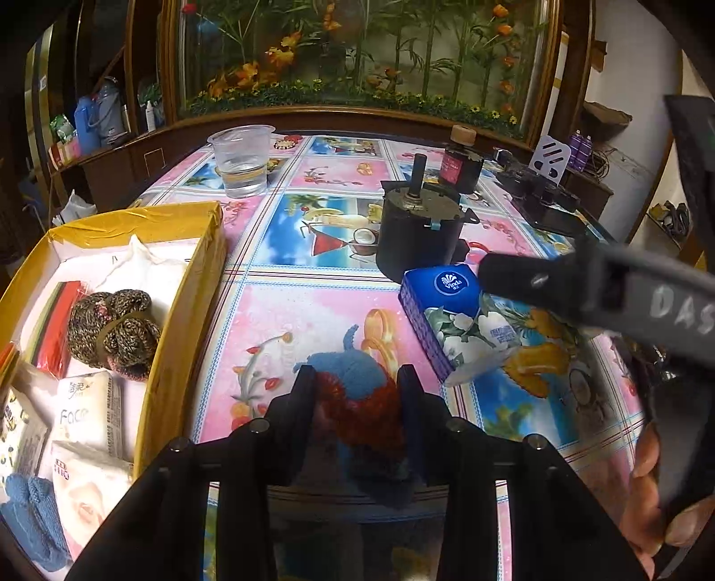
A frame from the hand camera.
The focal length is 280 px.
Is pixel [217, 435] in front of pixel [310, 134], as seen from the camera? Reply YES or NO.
YES.

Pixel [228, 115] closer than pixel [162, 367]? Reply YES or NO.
NO.

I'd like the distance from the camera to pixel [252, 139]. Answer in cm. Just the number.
24.5

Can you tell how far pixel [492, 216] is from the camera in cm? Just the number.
30.5

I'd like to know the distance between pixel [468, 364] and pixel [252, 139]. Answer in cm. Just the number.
29.2

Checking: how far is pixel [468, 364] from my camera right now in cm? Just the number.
13.3

